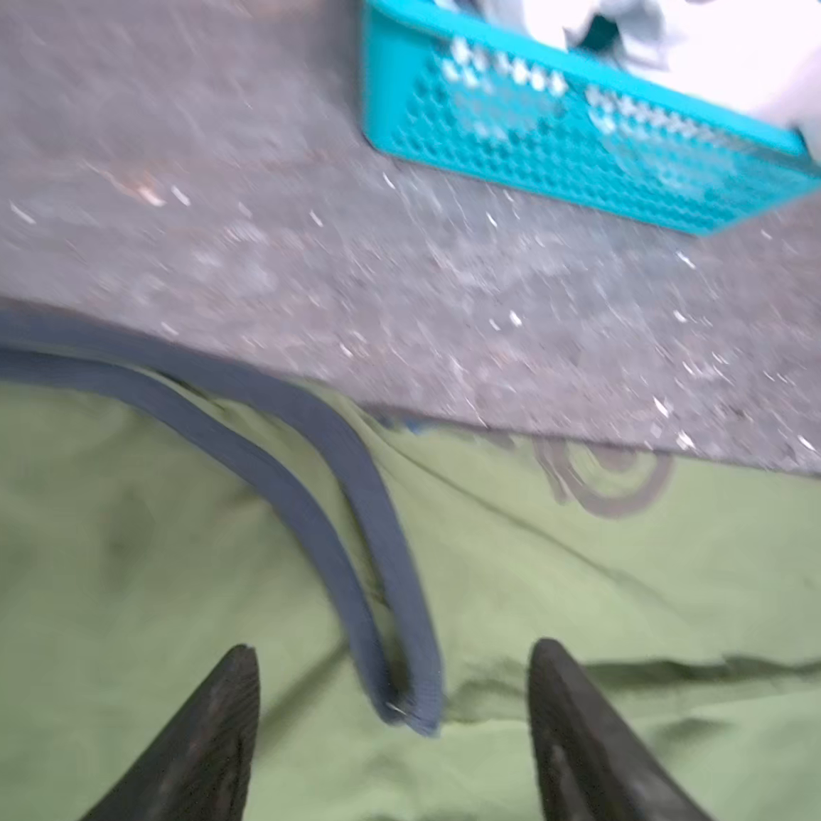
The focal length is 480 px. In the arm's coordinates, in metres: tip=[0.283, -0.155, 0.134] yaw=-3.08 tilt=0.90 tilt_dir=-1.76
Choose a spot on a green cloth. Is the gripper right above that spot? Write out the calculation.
Green cloth: pixel (728, 588)
Spot straight below the gripper: (305, 653)
Error right in the image ≈ 0.240 m
Error up in the image ≈ 0.028 m
Image right, in the arm's axes = (cos(yaw), sin(yaw)) = (cos(-3.08), sin(-3.08)) = (-0.998, -0.062)
Image up, in the arm's axes = (-sin(yaw), cos(yaw)) = (0.062, -0.998)
Move = error right · image right + error up · image up = 0.240 · (-0.998, -0.062) + 0.028 · (0.062, -0.998) = (-0.238, -0.043) m
New position = tip + move = (0.283, -0.155) + (-0.238, -0.043) = (0.045, -0.198) m
Length of the move = √((-0.238)² + (-0.043)²) = 0.242 m
Lined up (within 0.02 m)? 0.242 ≥ 0.02, so no
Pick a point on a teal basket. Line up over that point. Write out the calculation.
Teal basket: pixel (496, 108)
Spot straight below the gripper: (305, 653)
Error right in the image ≈ 0.077 m
Error up in the image ≈ 0.254 m
Image right, in the arm's axes = (cos(yaw), sin(yaw)) = (cos(-3.08), sin(-3.08)) = (-0.998, -0.062)
Image up, in the arm's axes = (-sin(yaw), cos(yaw)) = (0.062, -0.998)
Move = error right · image right + error up · image up = 0.077 · (-0.998, -0.062) + 0.254 · (0.062, -0.998) = (-0.061, -0.258) m
New position = tip + move = (0.283, -0.155) + (-0.061, -0.258) = (0.222, -0.413) m
Length of the move = √((-0.061)² + (-0.258)²) = 0.265 m
Lined up already (within 0.02 m)? 0.265 ≥ 0.02, so no
